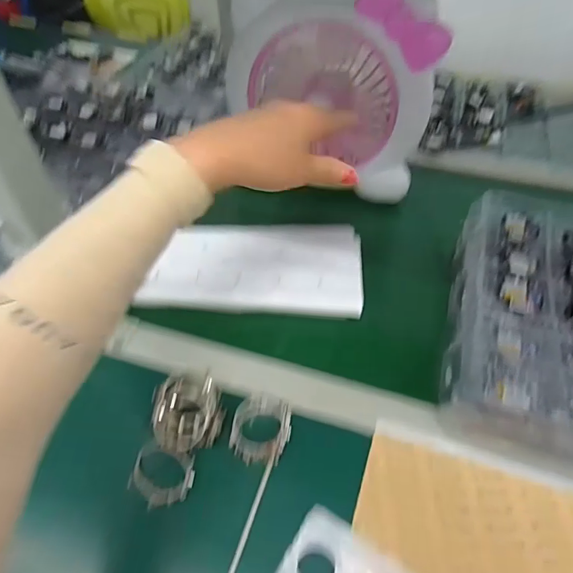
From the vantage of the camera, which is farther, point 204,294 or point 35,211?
point 204,294

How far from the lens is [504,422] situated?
0.38 metres

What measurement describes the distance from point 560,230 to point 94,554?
2.069 feet

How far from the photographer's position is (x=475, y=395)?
39.2 centimetres

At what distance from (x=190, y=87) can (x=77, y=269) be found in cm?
69.0

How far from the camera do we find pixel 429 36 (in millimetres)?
502

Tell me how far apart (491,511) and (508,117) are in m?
0.67

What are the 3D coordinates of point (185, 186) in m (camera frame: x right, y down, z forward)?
(-0.057, -0.056, 0.252)

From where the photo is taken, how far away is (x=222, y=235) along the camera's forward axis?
21.91 inches

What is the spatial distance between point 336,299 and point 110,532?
0.35 meters

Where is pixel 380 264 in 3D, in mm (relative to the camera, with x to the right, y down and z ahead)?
(148, -35, 711)

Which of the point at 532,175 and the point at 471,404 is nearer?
the point at 471,404

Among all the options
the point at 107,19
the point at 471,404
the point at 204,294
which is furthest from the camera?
the point at 107,19

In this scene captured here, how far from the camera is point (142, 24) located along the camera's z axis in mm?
1800

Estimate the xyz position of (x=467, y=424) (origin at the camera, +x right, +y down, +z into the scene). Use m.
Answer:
(0.156, 0.118, 0.386)

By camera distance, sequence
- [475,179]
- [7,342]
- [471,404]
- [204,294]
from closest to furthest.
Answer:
[7,342]
[471,404]
[204,294]
[475,179]

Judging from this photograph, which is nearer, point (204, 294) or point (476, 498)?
point (476, 498)

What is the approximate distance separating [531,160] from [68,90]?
2.547 feet

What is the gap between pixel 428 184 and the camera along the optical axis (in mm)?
683

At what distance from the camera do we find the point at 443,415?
39.4cm

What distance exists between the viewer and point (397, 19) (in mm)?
495

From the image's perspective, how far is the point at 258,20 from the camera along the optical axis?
0.54 meters

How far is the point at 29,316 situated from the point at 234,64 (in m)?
0.47
